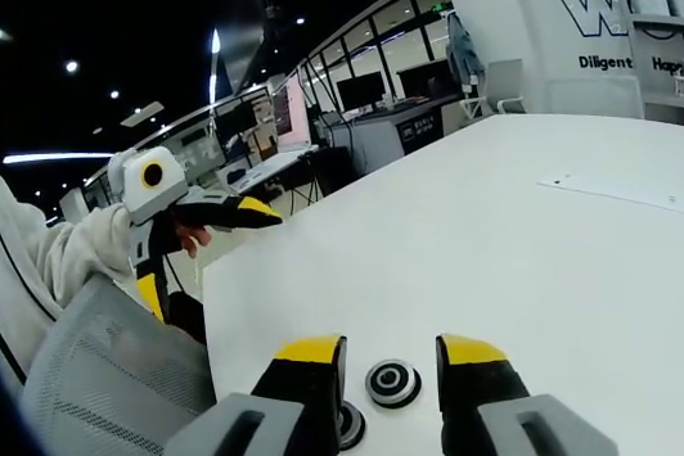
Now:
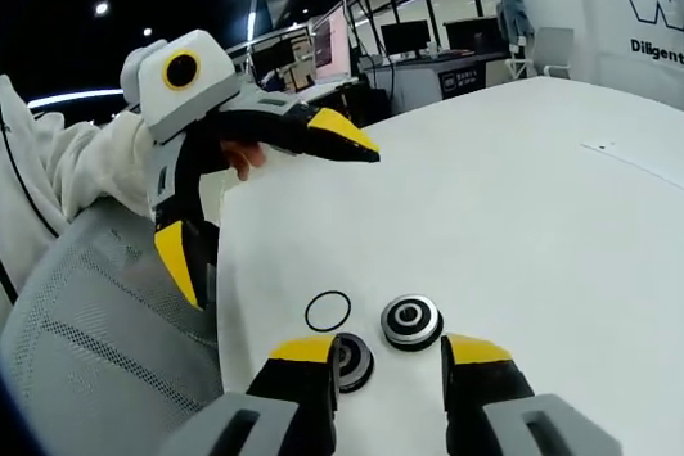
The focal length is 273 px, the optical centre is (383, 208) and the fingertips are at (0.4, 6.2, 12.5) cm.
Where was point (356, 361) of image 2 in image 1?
[349, 423]
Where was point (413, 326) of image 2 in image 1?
[394, 387]
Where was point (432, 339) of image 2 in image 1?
[412, 397]
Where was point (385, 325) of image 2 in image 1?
[369, 389]
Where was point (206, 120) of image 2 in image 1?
[167, 210]
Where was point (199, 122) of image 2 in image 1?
[163, 212]
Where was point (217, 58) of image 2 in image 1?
[176, 167]
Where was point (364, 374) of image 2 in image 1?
[358, 433]
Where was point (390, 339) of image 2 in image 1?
[376, 400]
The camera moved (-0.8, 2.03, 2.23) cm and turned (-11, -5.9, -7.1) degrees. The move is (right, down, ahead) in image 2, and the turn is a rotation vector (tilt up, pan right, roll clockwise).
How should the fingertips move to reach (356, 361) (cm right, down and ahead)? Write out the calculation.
Same point in image 1: (349, 423)
Lens distortion: too large to triangulate
Depth ≈ 15.7 cm
Right of the camera ≈ -1.8 cm
Down from the camera ≈ 10.0 cm
From the fingertips = (right, down, depth) - fingertips = (-1.8, 10.0, 15.7) - (0.4, 6.2, 12.5) = (-2.2, 3.8, 3.2) cm
Between the fingers? no
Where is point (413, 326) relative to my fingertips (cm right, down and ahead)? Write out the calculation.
Same point in image 1: (394, 387)
Lens distortion: too large to triangulate
Depth ≈ 17.0 cm
Right of the camera ≈ 2.0 cm
Down from the camera ≈ 7.9 cm
From the fingertips = (right, down, depth) - fingertips = (2.0, 7.9, 17.0) - (0.4, 6.2, 12.5) = (1.6, 1.7, 4.5) cm
Between the fingers? no
